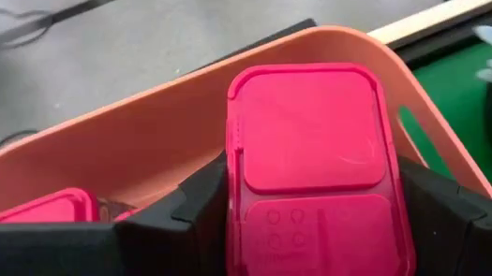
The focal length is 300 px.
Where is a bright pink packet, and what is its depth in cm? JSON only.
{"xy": [305, 127], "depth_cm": 8.8}
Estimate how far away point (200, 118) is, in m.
0.18
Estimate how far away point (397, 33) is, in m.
0.23
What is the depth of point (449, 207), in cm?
6.4
